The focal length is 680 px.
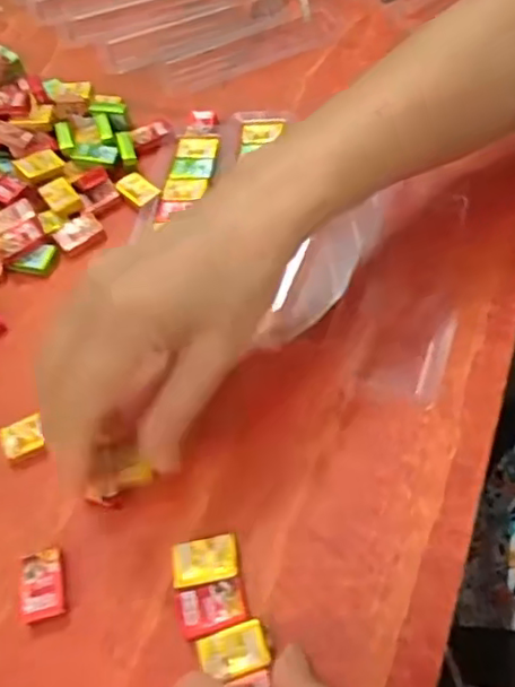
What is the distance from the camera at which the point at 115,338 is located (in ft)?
0.817

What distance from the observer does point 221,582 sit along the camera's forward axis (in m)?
0.293

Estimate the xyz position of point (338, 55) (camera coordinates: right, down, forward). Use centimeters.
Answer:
(5.7, -20.4, 45.2)

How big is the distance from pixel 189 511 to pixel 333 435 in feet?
0.237

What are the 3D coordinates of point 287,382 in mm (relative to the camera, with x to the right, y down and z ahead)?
(16, 16, 335)

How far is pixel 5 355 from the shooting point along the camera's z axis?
36.7cm

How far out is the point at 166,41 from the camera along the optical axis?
0.474 metres

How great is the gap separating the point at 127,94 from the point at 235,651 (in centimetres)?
34.2

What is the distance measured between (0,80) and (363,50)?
0.251 metres

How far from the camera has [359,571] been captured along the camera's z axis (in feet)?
0.966

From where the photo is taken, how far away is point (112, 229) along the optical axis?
1.316 feet

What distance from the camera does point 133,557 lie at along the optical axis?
0.310 m

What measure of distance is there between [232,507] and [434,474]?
9.0 centimetres

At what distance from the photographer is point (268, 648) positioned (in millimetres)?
281

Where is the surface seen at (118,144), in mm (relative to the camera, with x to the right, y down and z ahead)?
(-86, -127, 417)

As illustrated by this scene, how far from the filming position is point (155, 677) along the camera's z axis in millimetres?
289
